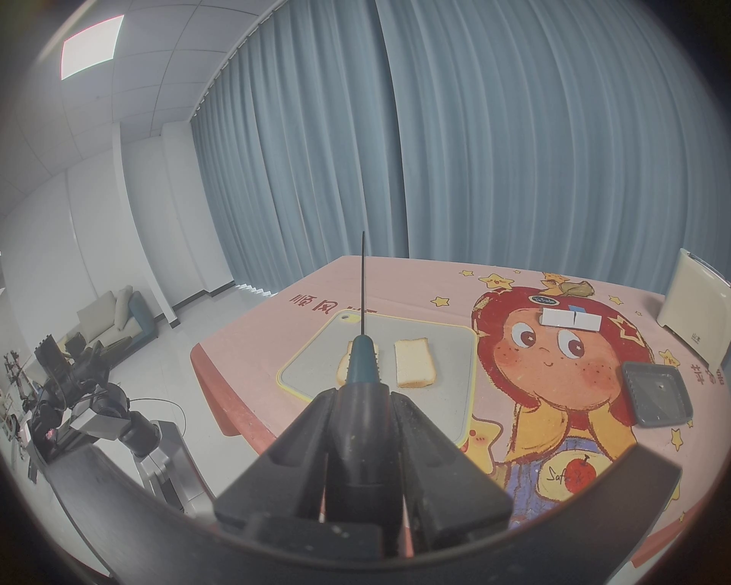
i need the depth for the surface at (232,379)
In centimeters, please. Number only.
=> 26.6
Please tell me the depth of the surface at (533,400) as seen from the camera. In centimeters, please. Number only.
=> 16.7
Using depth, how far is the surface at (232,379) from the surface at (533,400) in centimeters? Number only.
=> 41.8
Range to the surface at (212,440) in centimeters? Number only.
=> 81.1
